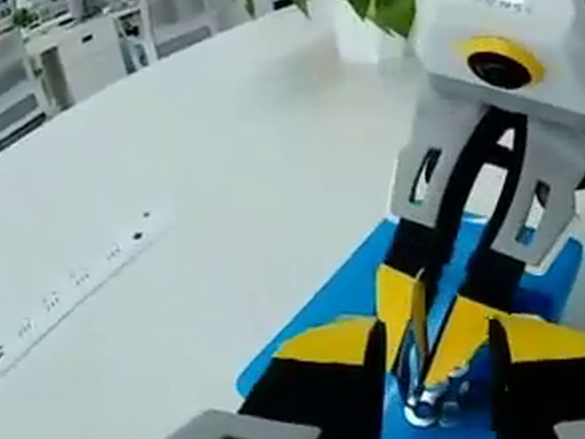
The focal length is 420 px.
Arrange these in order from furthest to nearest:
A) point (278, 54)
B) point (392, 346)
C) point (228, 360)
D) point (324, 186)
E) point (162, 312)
point (278, 54)
point (324, 186)
point (162, 312)
point (228, 360)
point (392, 346)

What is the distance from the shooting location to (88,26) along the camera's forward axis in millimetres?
2132

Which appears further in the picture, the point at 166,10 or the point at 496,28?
the point at 166,10

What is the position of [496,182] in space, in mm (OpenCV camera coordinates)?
(177, -29, 338)

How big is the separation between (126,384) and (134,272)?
0.117m

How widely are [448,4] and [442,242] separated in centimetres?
10.2

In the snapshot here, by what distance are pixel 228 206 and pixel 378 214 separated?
14.9cm

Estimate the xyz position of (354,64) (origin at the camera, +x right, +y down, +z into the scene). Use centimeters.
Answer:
(9.3, -24.6, 63.8)

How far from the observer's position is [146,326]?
0.315 m

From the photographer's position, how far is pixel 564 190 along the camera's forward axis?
0.460ft

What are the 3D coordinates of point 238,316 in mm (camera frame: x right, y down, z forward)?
(-42, 70, 304)

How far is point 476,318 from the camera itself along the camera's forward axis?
155mm

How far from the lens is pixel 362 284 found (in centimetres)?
25.0

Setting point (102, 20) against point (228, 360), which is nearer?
point (228, 360)

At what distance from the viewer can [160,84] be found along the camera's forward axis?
0.796 m

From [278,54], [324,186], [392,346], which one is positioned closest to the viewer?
[392,346]

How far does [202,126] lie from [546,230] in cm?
50.6

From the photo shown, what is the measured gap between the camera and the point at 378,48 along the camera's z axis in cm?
61.2

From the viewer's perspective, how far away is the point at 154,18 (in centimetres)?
222.2

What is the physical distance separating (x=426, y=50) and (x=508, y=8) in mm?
42

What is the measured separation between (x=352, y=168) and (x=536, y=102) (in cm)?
27.9

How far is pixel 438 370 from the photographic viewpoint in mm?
162
